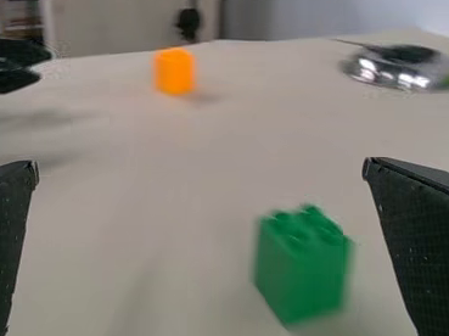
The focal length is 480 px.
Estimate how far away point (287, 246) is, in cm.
21.7
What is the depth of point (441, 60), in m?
0.591
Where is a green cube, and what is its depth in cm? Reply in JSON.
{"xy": [299, 263], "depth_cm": 21.3}
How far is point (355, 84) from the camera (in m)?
0.579
